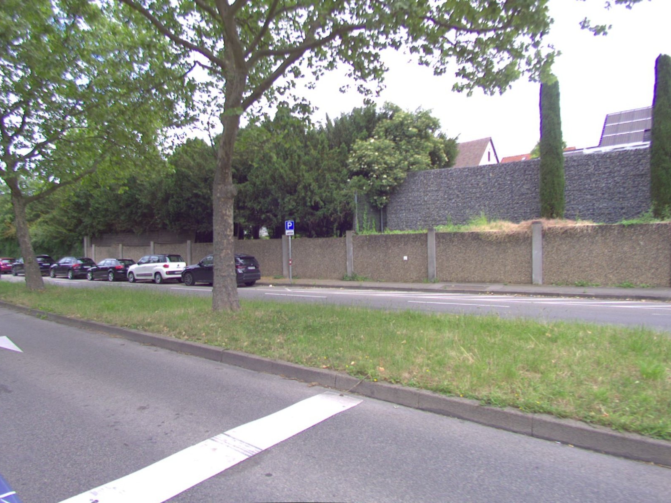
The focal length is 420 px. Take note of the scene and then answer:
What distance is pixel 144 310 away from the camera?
947 centimetres

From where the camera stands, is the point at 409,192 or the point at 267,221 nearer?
the point at 409,192

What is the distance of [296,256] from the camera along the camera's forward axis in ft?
72.2

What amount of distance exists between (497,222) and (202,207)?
16.4 m

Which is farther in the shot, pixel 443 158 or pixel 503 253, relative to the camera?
pixel 443 158

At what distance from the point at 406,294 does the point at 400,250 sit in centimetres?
360

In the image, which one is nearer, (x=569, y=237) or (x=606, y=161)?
(x=569, y=237)

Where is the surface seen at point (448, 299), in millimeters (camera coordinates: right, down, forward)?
(3645, 1508, 13866)

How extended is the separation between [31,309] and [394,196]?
16547 millimetres

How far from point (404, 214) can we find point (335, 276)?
15.6 feet

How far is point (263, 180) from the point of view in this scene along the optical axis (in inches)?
875

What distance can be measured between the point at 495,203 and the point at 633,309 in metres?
9.46

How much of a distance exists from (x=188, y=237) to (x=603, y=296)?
895 inches

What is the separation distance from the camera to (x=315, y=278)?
21375 millimetres

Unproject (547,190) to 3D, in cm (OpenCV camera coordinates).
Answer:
(849, -237, 1749)

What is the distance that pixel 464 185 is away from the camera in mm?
20430

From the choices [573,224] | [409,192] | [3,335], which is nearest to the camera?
[3,335]

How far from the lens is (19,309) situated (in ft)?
37.4

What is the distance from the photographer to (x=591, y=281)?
15407mm

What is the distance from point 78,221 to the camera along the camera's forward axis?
33.7m

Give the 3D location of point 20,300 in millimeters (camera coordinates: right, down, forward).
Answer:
(-9720, 1463, 12246)

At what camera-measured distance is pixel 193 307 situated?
389 inches

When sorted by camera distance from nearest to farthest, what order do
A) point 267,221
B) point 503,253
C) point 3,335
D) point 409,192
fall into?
1. point 3,335
2. point 503,253
3. point 409,192
4. point 267,221
